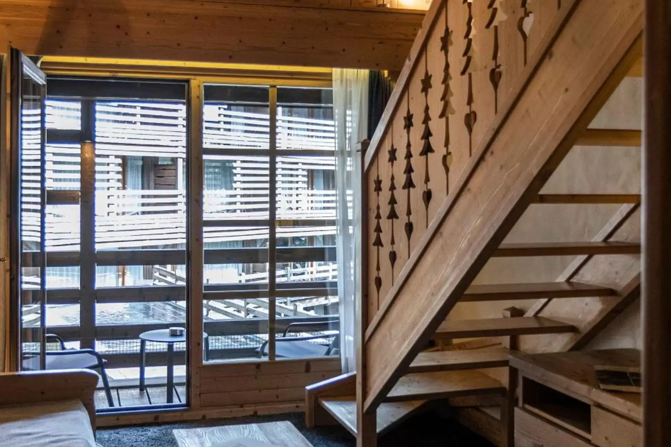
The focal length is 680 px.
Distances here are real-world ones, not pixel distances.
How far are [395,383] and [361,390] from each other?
0.96ft

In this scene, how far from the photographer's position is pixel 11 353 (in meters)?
3.69

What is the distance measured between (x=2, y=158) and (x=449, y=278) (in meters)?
2.65

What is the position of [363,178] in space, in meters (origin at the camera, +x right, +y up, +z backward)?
(0.14, 0.24, -3.56)

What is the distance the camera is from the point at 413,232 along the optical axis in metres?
3.10

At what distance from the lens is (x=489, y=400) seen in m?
3.83

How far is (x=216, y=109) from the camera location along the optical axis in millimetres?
4570

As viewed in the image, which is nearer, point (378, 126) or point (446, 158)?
point (446, 158)

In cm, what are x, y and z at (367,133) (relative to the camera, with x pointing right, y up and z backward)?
(21, 61, -458)

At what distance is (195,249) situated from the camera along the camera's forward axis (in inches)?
178

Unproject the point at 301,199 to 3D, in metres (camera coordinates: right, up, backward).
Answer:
(-0.24, 0.17, -4.75)

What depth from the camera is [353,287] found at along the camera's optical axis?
182 inches

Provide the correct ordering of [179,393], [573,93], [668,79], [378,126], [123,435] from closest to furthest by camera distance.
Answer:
[668,79] < [573,93] < [378,126] < [123,435] < [179,393]

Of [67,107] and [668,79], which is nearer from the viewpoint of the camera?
[668,79]

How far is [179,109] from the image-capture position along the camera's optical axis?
4.66 m

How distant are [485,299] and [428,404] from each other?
1325 millimetres

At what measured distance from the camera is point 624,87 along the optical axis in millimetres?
3042

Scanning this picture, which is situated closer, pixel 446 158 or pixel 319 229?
pixel 446 158

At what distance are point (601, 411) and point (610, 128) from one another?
125 cm

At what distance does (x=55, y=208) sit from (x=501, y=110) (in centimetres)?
328

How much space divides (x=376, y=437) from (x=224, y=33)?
2.56 meters

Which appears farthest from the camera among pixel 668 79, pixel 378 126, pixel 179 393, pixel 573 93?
pixel 179 393

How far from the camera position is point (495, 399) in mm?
3812
